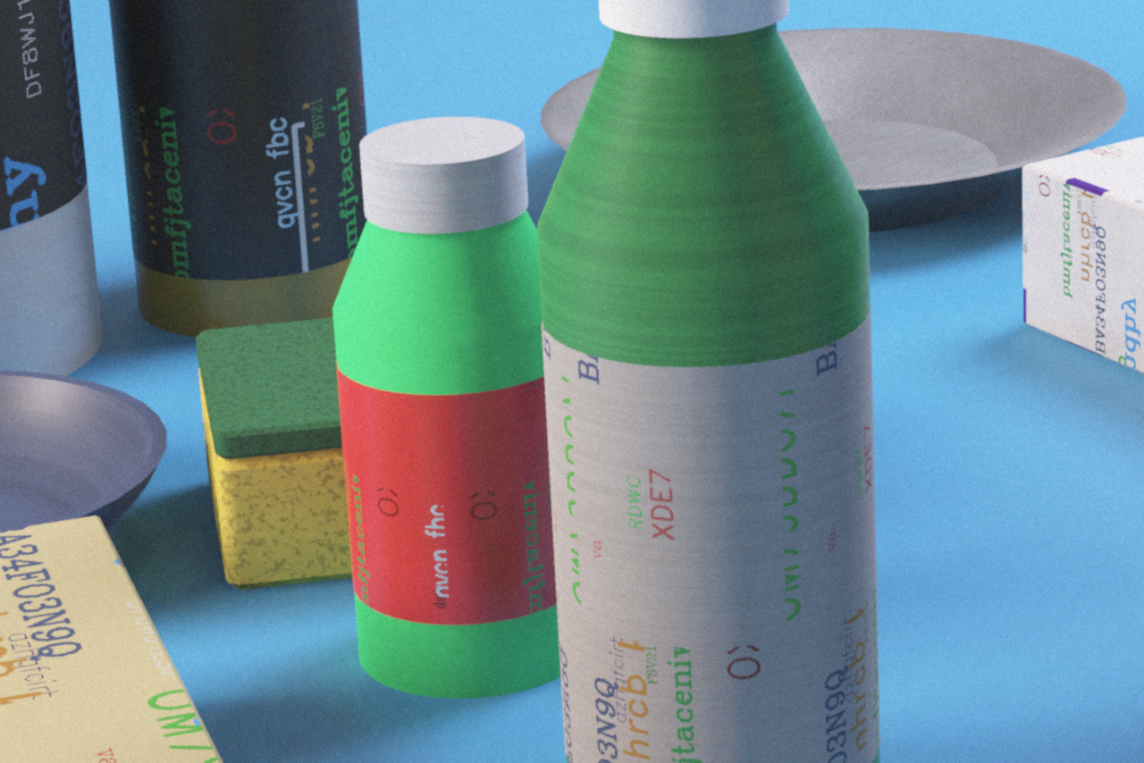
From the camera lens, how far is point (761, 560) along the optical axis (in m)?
0.579

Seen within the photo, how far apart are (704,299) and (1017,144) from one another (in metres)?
0.417

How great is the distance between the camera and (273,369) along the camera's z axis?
2.451ft

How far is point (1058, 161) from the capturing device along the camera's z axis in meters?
0.840

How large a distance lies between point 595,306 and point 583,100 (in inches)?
16.43

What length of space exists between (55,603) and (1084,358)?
29.2 centimetres

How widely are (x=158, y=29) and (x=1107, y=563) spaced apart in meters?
0.267

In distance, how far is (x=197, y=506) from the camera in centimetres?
77.1

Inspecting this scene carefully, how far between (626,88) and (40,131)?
29.4 cm

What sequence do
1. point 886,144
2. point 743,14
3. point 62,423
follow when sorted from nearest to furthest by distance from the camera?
point 743,14 → point 62,423 → point 886,144

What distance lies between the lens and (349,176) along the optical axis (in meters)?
0.872

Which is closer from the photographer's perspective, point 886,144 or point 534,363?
point 534,363

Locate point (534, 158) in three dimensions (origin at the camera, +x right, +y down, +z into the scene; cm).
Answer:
(-1.0, -6.1, 99.9)

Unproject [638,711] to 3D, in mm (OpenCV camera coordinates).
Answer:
(11, 54, 591)

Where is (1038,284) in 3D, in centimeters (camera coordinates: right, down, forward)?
(10.8, -2.3, 84.4)

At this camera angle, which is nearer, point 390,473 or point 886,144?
point 390,473

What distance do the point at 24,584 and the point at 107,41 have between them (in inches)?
20.81

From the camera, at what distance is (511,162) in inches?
25.73

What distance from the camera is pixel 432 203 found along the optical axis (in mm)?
649

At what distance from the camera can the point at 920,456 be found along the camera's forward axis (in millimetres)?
778

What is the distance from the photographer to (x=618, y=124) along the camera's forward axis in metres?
0.568

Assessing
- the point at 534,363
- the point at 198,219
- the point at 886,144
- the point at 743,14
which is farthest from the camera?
the point at 886,144
